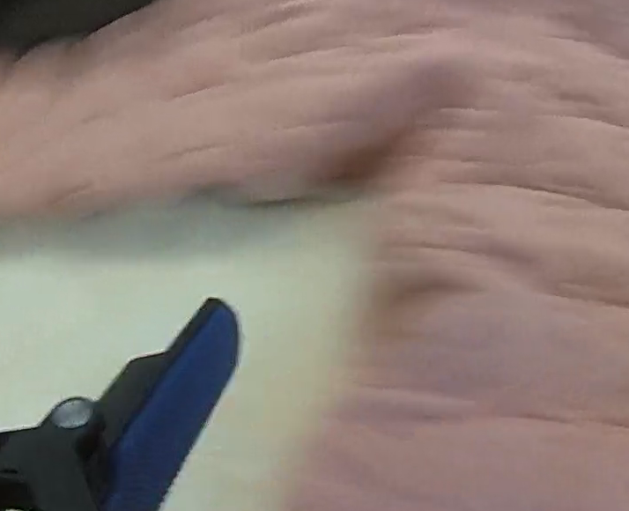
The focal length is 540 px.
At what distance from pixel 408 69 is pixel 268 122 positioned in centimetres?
6.9

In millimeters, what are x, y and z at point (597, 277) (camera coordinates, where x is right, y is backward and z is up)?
(121, -214, -13)

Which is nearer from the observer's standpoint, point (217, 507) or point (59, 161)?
point (217, 507)

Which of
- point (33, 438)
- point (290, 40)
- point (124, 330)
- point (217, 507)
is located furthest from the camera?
point (290, 40)

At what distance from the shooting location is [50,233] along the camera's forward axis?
0.790 ft

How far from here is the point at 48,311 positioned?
0.724 feet

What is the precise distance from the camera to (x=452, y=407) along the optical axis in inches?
7.31

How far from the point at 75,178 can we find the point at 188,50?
0.324 feet

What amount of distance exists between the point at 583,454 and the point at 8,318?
237 millimetres

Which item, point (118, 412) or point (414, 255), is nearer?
point (118, 412)

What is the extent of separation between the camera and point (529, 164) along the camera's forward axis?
9.47 inches

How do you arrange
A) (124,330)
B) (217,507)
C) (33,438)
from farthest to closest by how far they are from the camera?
(124,330)
(217,507)
(33,438)

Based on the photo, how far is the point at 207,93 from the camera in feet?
0.822

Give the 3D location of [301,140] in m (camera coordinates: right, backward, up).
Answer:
(-0.006, -0.234, 0.049)

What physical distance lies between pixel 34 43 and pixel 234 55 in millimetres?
163

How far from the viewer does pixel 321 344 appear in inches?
8.58

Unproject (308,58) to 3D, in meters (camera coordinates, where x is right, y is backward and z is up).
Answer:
(-0.005, -0.242, 0.090)

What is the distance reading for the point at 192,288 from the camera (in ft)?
0.752

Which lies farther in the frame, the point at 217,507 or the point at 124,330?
the point at 124,330

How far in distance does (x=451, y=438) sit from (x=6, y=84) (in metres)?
0.298

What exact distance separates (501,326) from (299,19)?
177 mm

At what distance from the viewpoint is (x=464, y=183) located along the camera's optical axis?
22.7cm

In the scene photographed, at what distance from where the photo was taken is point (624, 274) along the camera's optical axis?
0.215 meters
